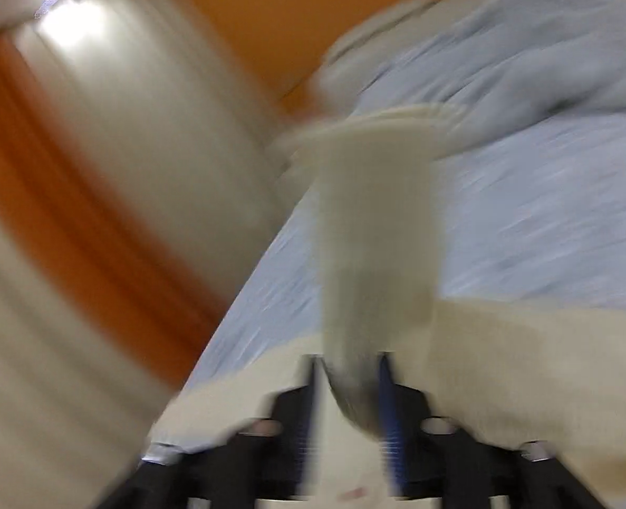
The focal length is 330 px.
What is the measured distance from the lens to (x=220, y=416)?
46.5 cm

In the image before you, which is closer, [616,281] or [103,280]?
[616,281]

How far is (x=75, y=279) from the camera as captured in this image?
1.03 meters

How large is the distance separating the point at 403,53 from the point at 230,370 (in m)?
1.37

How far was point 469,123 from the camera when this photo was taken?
65.2 cm

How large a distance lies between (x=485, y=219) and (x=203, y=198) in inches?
54.92

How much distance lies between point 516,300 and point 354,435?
22.9cm

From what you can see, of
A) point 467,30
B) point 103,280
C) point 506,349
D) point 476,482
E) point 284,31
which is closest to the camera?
point 476,482

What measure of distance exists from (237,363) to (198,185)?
1.22 metres

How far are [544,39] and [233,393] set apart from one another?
1.26 metres

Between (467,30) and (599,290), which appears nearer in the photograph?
(599,290)

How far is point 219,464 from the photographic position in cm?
6.7

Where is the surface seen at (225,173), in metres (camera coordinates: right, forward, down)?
(-0.472, 1.695, -0.437)

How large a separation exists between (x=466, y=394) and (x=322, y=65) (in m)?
1.75

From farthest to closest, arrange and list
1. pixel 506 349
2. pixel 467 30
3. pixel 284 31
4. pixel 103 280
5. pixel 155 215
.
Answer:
pixel 284 31
pixel 155 215
pixel 103 280
pixel 467 30
pixel 506 349

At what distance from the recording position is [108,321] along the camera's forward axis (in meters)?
1.09

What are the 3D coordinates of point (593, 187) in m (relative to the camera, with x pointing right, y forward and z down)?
(0.396, 0.336, -0.111)

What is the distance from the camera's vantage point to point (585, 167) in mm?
376

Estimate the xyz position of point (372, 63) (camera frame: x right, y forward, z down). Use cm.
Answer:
(24.8, 130.8, -88.4)

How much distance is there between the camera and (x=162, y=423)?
558 millimetres

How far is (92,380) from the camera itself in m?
0.98

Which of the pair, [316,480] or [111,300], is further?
[111,300]

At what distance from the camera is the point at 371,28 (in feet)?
4.31
